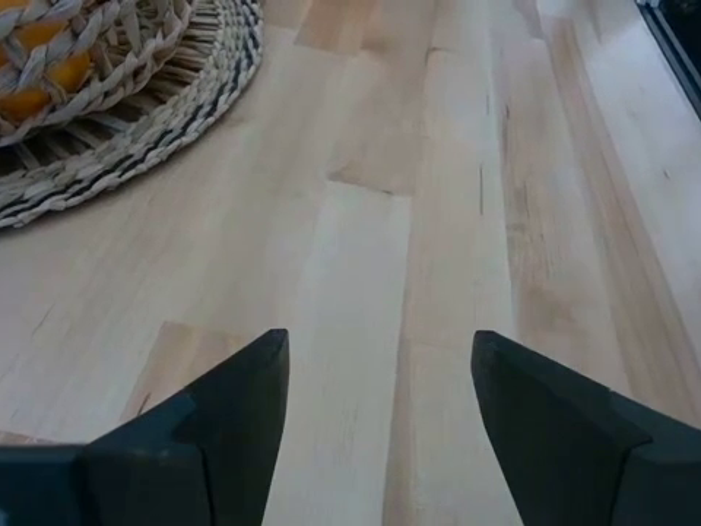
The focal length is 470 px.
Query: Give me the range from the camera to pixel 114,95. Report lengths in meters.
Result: Approximately 0.226 meters.
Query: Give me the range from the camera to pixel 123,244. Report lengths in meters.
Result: The depth is 0.198 meters.
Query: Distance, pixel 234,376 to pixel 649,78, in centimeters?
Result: I'd say 41.9 centimeters.
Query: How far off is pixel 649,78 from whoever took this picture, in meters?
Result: It's 0.372 meters away.
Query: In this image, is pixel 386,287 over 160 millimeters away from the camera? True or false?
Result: true
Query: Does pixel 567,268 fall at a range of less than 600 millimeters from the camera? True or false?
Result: true
